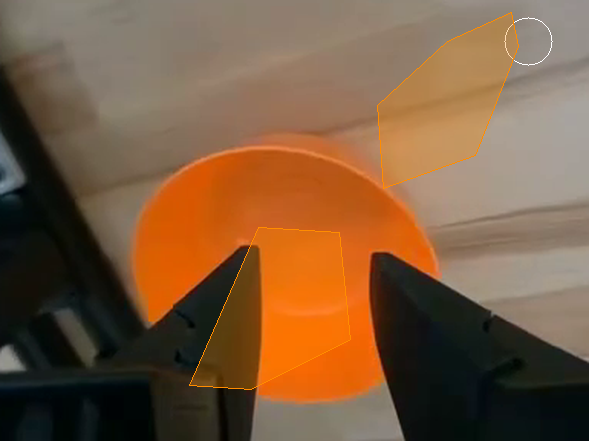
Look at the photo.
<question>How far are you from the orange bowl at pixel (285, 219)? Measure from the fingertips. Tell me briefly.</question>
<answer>approx 114 millimetres</answer>
